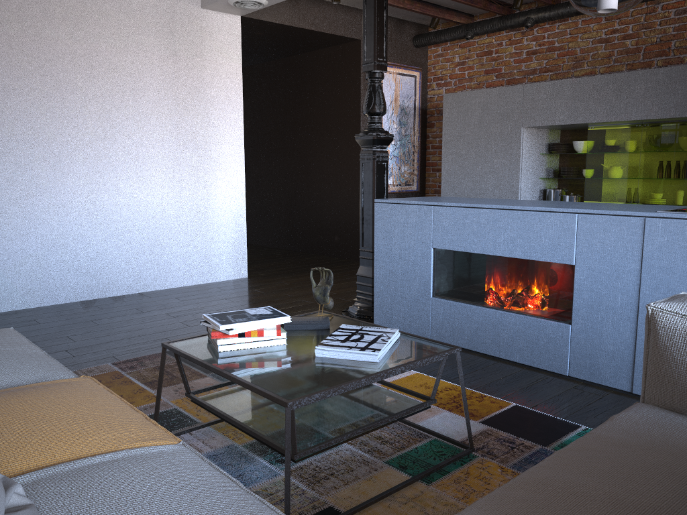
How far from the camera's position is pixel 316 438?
1.85m

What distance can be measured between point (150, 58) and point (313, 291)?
3.33 metres

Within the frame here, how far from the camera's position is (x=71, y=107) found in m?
4.53

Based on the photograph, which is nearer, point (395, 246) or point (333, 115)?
point (395, 246)

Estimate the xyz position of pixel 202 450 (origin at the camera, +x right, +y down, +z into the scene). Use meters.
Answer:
(-0.52, 0.69, 2.18)

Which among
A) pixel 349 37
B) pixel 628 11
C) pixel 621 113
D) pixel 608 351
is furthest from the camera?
pixel 349 37

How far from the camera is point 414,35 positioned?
6.94m

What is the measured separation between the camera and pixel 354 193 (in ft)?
22.1

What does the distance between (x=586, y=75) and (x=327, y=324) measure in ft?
15.3

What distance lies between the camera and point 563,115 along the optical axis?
17.1 feet

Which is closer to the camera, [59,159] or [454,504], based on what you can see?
[454,504]

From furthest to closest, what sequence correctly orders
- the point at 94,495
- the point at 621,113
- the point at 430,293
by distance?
the point at 621,113
the point at 430,293
the point at 94,495

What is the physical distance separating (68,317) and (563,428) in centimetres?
338

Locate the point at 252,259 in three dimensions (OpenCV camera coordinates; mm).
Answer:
(-1064, -26, 6962)

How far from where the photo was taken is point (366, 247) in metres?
4.18

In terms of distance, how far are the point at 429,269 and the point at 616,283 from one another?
1099 mm

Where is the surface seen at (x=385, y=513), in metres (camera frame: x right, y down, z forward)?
(0.13, 0.75, 1.78)

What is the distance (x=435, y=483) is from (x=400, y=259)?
6.26ft

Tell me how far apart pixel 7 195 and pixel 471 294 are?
3.36 m

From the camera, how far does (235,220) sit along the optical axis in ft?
18.4

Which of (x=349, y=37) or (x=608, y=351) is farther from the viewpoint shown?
(x=349, y=37)

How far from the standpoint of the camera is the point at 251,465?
6.79 feet

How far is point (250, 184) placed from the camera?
8.28 meters
